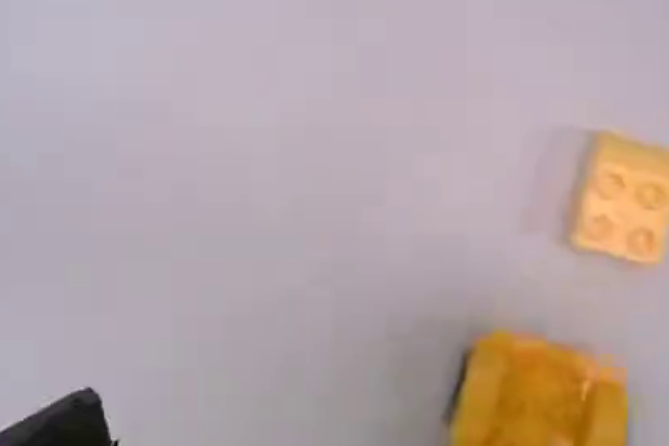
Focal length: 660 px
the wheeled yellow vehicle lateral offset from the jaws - right by 32mm
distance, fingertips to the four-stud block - 147mm
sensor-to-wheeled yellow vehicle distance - 206mm
